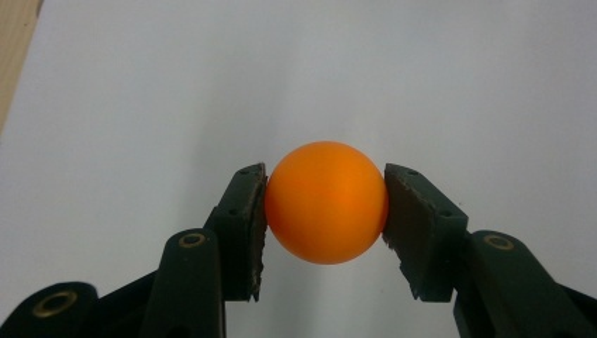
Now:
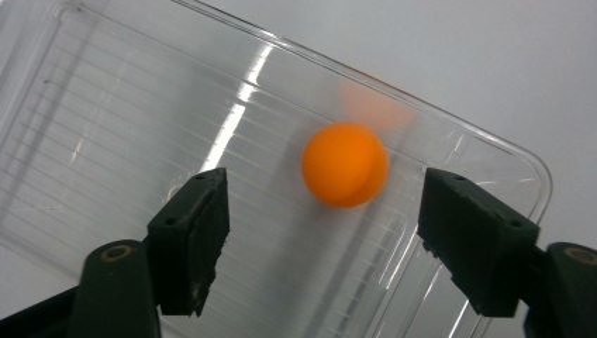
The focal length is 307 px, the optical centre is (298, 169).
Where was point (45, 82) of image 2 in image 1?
out of view
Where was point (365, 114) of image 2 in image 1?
out of view
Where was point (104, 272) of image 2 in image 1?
on the gripper
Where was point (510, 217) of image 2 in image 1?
on the gripper
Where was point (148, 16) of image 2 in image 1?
out of view
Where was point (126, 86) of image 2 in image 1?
out of view
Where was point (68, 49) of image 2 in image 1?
out of view
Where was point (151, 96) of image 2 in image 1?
out of view
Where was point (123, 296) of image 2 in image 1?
on the gripper
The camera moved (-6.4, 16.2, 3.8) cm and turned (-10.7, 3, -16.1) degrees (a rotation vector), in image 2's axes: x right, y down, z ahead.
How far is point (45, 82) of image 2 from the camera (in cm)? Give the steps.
In image 1: out of view, so can't triangulate
Estimated depth ≈ 19.3 cm
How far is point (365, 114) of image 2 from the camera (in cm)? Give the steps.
In image 1: out of view, so can't triangulate
Estimated depth ≈ 17.3 cm
